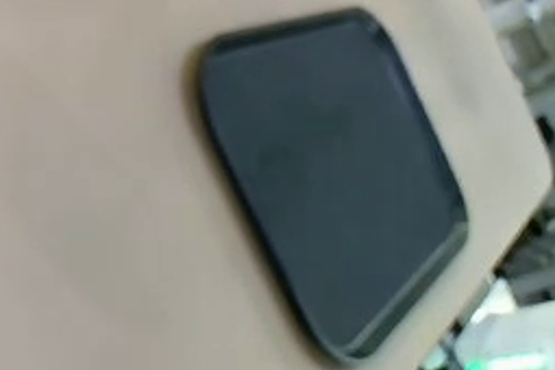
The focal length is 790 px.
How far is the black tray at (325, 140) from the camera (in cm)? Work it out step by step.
Physical size ≈ 26.3 cm
Opposite edges: (271, 26), (406, 311)
Size in pixels = sqrt((406 - 271)^2 + (311 - 26)^2) = 315 px
Depth = focal length * physical size / size in pixels = 790 * 26.3 / 315 = 66.0 cm
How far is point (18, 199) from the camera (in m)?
0.387
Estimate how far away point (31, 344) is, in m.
0.366
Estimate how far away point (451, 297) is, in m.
0.755
